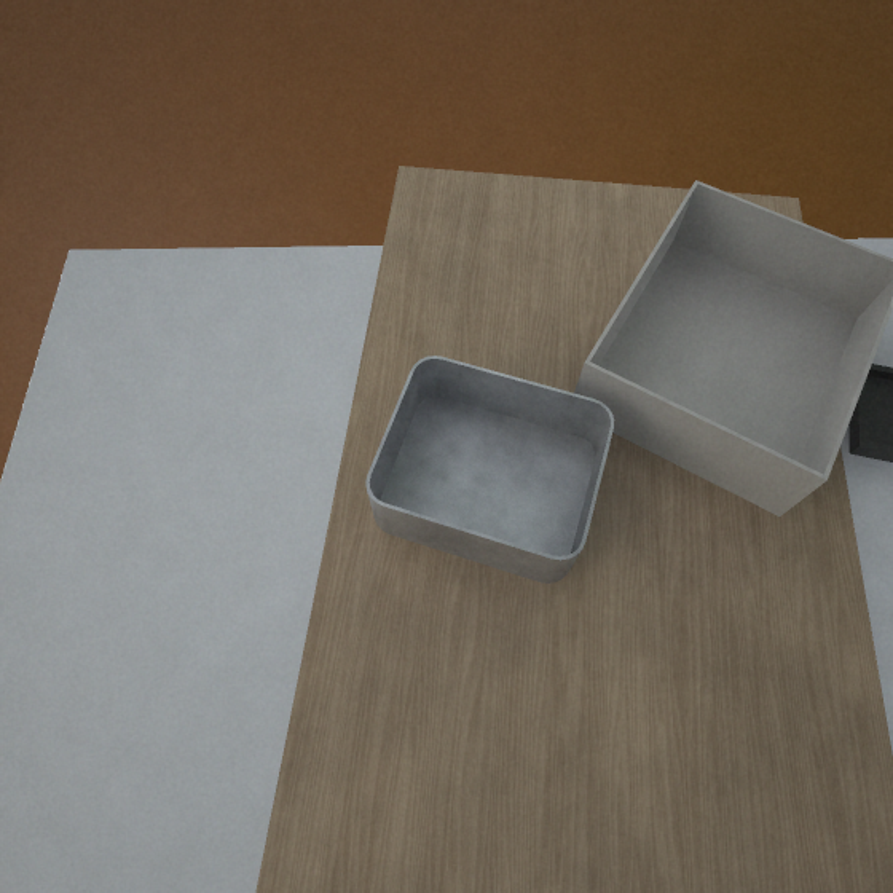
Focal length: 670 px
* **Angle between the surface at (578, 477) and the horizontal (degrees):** 0
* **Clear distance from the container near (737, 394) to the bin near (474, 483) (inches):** 0.6
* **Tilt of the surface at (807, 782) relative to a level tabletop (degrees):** 0
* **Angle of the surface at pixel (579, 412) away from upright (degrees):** 0
